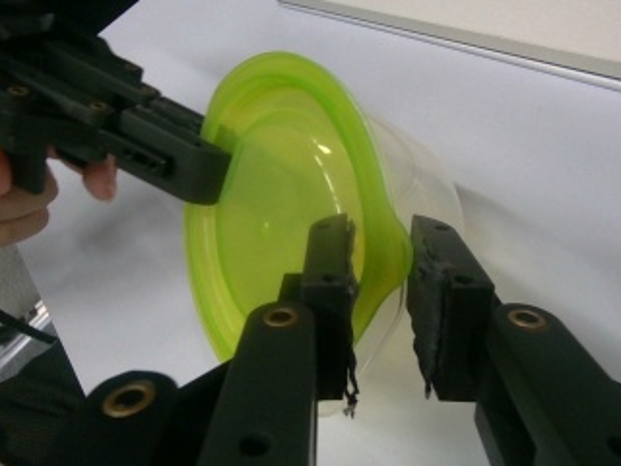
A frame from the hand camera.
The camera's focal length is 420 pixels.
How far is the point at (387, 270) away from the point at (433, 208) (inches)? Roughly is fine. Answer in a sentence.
distance from the point at (387, 270) to the point at (433, 208) is roughly 4 inches
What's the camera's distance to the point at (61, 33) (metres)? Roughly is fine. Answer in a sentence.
The camera is separated from the point at (61, 33) by 0.18 metres.
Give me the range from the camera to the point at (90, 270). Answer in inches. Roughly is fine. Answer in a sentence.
From where the picture was taken, the point at (90, 270) is about 10 inches away.
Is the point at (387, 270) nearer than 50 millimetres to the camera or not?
no
